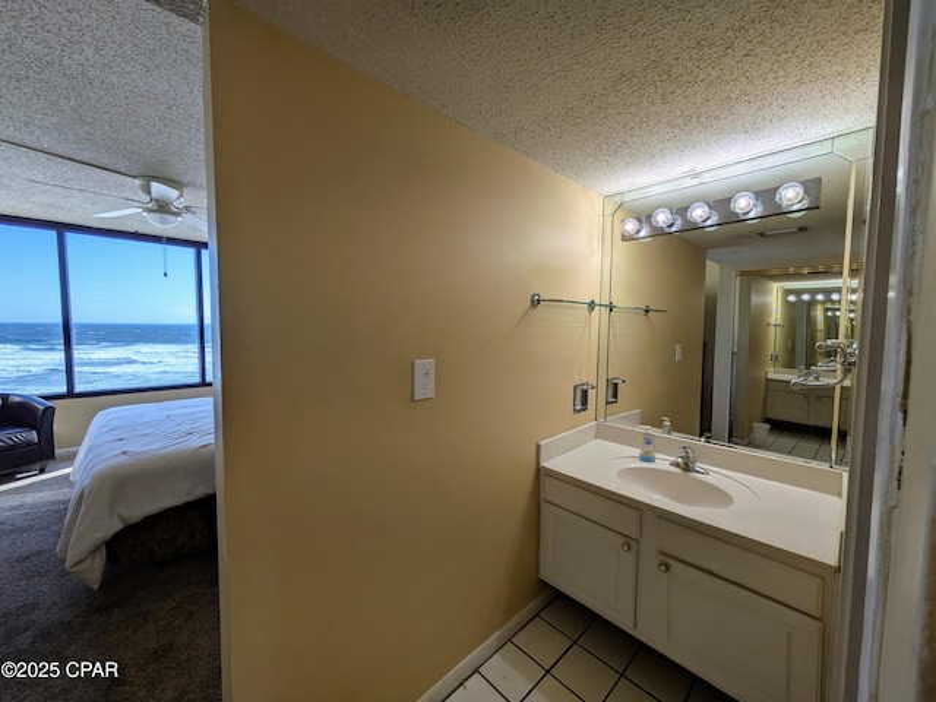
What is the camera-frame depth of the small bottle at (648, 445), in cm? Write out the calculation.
Opposite edges: (647, 431), (647, 462)
Physical size across the line of sight ≈ 15.9 cm
Apparent size = 462 - 431 = 31 px
Focal length ≈ 360 px
Distance from the camera = focal length · physical size / apparent size = 360 · 15.9 / 31 = 184.6 cm
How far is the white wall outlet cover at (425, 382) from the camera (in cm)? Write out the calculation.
Opposite edges: (424, 358), (423, 400)
Physical size across the line of sight ≈ 14.4 cm
Apparent size = √((424 - 423)² + (400 - 358)²) = 42 px
Distance from the camera = focal length · physical size / apparent size = 360 · 14.4 / 42 = 123.4 cm
